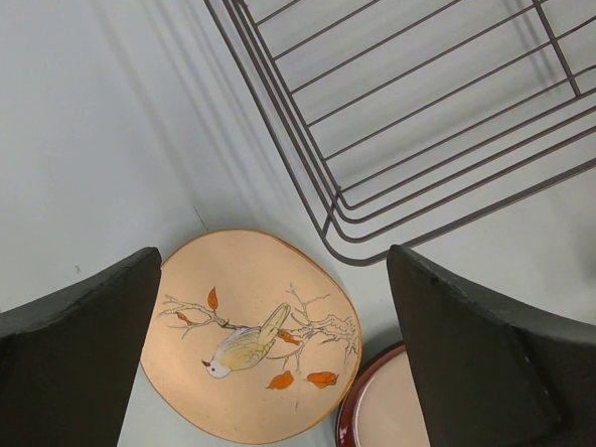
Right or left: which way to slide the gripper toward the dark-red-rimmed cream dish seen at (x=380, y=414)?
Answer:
right
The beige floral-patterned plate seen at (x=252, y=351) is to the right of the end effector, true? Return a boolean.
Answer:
false
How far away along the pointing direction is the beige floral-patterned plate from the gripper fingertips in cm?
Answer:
5.0 cm
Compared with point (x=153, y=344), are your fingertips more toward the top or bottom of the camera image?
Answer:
top
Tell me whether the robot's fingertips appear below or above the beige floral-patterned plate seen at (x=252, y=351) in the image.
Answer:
above
